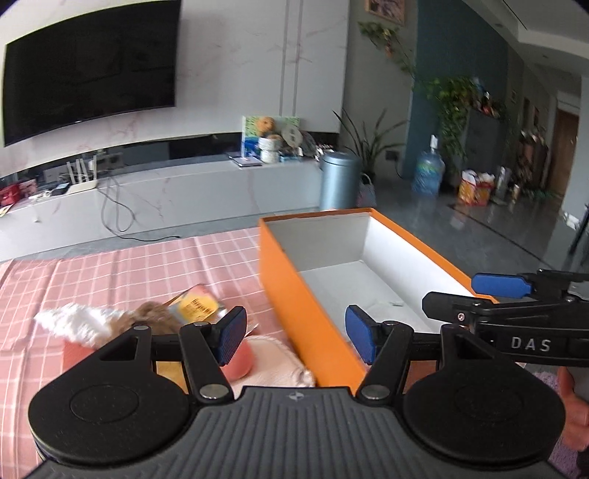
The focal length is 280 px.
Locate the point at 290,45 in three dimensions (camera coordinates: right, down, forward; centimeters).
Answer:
(-3.3, -128.3, 142.9)

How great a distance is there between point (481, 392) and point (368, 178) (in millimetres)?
1897

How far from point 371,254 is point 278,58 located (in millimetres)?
1558

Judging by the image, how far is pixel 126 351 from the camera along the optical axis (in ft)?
0.239

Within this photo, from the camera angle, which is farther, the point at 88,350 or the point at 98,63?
the point at 98,63

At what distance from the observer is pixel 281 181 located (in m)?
1.623

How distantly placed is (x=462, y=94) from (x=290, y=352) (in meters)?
2.715

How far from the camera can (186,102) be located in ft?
4.500

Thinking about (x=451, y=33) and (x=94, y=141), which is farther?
(x=451, y=33)

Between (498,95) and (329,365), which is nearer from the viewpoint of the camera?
(329,365)

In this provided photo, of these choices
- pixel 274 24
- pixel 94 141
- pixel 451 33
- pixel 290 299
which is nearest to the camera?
pixel 290 299

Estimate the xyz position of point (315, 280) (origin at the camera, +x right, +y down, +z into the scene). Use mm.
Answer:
(34, 60, 461)

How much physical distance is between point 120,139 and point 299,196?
3.887 ft

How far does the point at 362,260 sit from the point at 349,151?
5.525 ft

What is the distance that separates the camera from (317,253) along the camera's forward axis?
473mm

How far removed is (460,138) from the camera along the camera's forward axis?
211.2cm

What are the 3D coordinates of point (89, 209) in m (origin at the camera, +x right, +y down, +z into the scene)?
(-1.106, -0.192, 1.165)

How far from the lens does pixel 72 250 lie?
1.161m

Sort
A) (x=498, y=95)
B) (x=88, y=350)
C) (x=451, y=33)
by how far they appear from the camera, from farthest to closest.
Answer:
(x=498, y=95) > (x=451, y=33) > (x=88, y=350)

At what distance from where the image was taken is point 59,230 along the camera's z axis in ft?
3.655

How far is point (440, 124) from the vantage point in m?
2.214

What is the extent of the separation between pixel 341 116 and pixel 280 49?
2.203ft

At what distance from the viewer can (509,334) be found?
0.099 m
